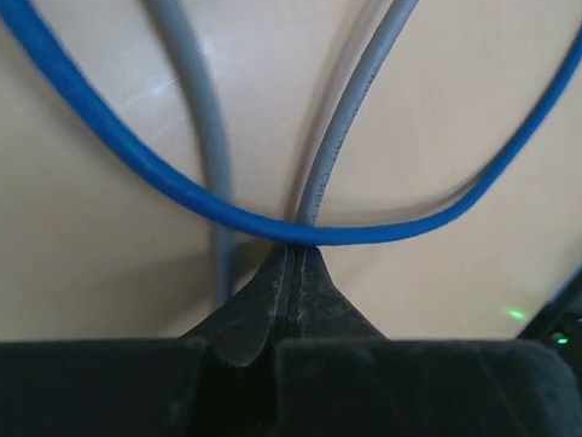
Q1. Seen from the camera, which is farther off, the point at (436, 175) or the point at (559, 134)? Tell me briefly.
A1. The point at (559, 134), by depth.

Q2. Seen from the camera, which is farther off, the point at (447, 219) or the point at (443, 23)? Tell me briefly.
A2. The point at (447, 219), by depth.

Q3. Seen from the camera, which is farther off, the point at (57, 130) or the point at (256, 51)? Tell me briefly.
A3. The point at (256, 51), by depth.

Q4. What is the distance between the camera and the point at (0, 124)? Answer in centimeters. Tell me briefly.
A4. Around 9.3 centimetres.

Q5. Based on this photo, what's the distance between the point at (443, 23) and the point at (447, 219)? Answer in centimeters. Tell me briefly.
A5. My estimate is 7.5 centimetres.

